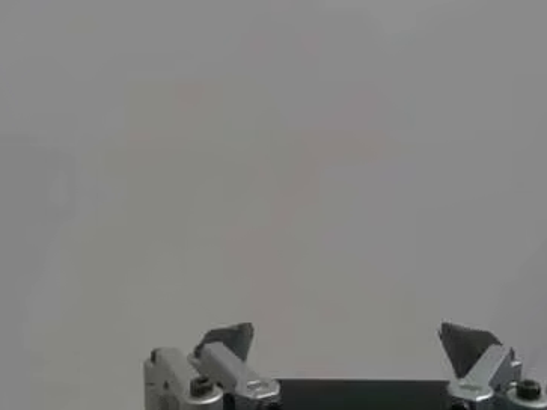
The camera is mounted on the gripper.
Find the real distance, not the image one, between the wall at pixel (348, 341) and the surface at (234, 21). Roughly 31.1 centimetres
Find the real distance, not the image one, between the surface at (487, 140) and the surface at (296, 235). Roughly 18.6 centimetres
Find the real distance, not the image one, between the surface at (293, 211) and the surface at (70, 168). Roughly 22.1 centimetres
